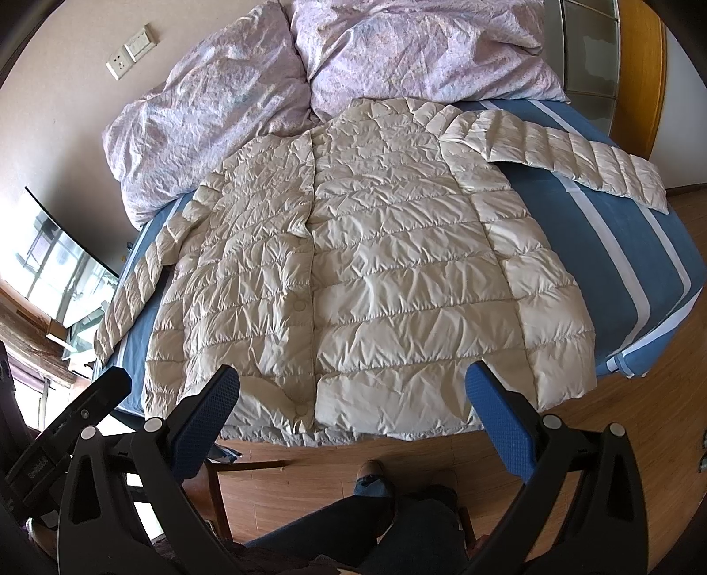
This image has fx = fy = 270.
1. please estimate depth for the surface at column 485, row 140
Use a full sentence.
The image puts the surface at column 485, row 140 at a depth of 32.8 cm.
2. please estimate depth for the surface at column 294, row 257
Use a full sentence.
The image puts the surface at column 294, row 257 at a depth of 32.6 cm.
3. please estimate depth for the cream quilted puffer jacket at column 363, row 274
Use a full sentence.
The image puts the cream quilted puffer jacket at column 363, row 274 at a depth of 29.4 cm.
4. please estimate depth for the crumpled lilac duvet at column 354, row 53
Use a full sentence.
The image puts the crumpled lilac duvet at column 354, row 53 at a depth of 39.8 cm.
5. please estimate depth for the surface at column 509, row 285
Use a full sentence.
The image puts the surface at column 509, row 285 at a depth of 23.3 cm.
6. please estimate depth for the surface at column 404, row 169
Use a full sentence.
The image puts the surface at column 404, row 169 at a depth of 36.1 cm.
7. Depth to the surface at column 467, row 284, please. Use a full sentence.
From the lens, the surface at column 467, row 284 is about 25.1 cm away.
